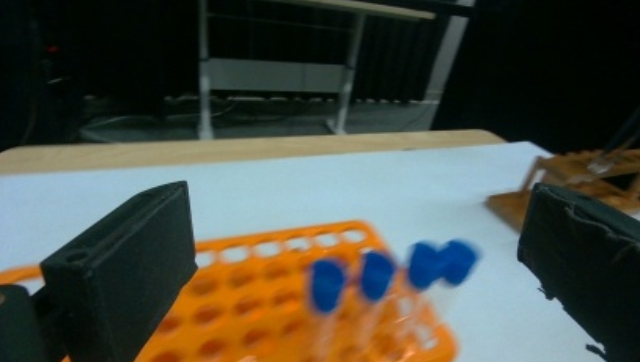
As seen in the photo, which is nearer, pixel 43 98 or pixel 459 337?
pixel 459 337

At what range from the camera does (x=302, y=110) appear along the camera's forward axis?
224.5cm

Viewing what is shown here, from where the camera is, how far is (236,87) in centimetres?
172.7

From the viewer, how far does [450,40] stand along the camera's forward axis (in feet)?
8.420

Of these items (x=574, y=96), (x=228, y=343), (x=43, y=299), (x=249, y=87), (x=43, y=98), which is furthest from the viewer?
(x=249, y=87)

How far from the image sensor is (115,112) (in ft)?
6.053

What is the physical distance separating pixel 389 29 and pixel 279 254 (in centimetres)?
238.2

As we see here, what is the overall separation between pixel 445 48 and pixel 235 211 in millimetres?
2699

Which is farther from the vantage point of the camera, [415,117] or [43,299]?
[415,117]

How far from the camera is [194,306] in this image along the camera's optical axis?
191 millimetres

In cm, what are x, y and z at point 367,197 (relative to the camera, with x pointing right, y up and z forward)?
(5.5, -1.9, 39.9)

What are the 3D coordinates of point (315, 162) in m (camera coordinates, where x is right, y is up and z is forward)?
(-0.006, 0.024, 0.449)

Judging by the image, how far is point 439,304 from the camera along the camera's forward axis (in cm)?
17.6

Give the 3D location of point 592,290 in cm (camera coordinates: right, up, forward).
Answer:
(5.4, -2.2, 6.6)

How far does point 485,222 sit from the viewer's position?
1.285ft

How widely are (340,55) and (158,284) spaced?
2290mm

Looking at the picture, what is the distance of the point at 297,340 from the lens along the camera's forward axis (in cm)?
18.5

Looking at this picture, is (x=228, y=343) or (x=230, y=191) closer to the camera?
(x=228, y=343)

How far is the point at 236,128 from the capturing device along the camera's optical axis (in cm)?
189.3

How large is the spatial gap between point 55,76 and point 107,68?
0.701 ft

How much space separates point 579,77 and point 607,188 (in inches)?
29.99

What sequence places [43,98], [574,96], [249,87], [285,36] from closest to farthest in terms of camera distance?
[574,96] → [43,98] → [249,87] → [285,36]

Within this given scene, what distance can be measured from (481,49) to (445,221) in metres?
1.233
